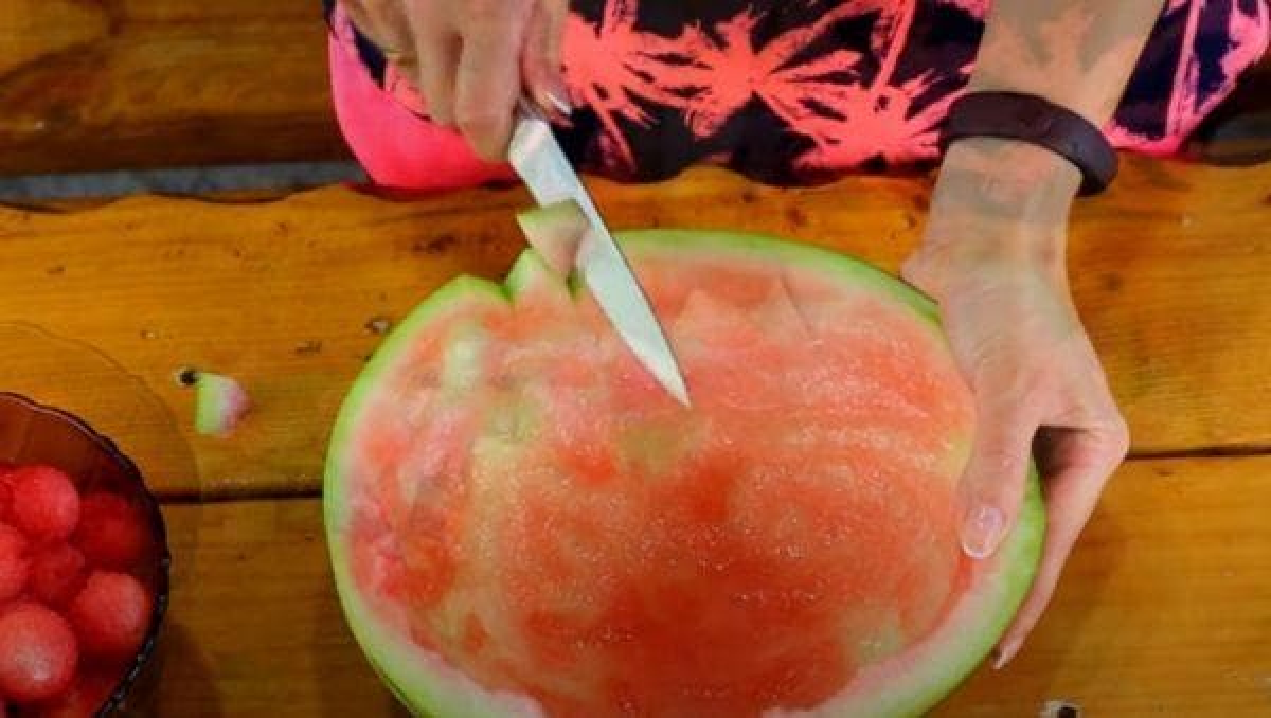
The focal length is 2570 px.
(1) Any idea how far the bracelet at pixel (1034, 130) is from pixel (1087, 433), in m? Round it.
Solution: About 0.12 meters.
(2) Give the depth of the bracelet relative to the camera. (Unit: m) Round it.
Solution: Its depth is about 0.94 meters.
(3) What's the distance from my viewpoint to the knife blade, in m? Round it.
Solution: The knife blade sits about 0.88 meters away.
